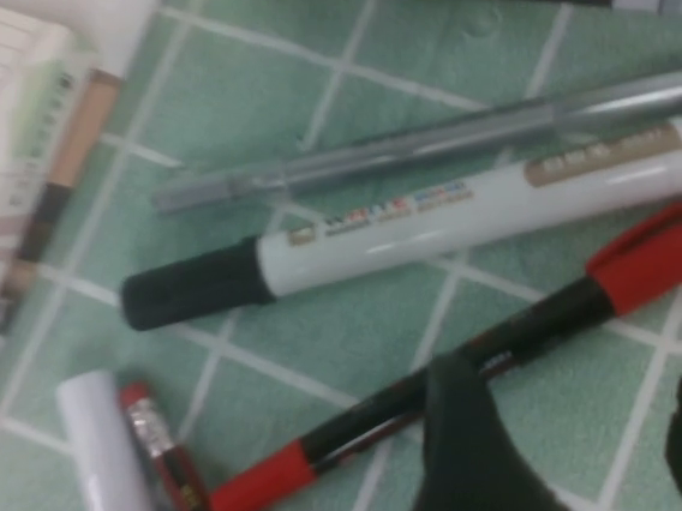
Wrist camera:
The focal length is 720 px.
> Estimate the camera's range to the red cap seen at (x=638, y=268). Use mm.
153 mm.
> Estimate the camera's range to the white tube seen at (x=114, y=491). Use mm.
175 mm.
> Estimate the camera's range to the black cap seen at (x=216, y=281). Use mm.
175 mm.
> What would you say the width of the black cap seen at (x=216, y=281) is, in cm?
1.4 cm.
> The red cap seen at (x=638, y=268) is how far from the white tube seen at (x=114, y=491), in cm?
12.9 cm.
